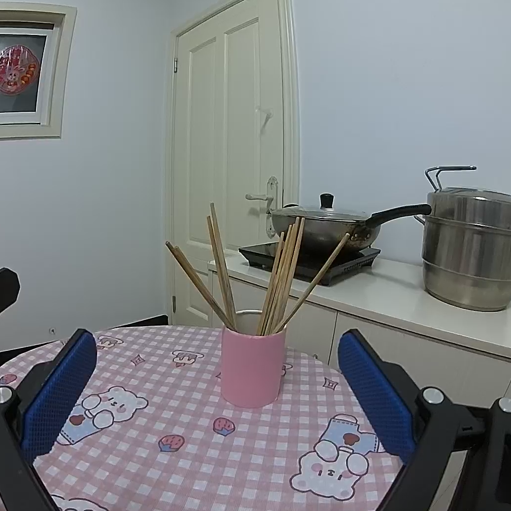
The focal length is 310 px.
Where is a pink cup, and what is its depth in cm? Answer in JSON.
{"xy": [252, 361], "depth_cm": 33.8}
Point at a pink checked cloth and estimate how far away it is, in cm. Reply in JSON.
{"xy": [156, 470], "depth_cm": 24.2}
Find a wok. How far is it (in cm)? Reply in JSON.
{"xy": [325, 228], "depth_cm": 68.9}
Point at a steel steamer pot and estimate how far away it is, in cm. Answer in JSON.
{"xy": [476, 237], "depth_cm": 42.3}
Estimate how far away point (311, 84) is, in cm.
103.5
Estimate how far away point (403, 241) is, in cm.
85.7
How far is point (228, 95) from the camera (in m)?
1.39
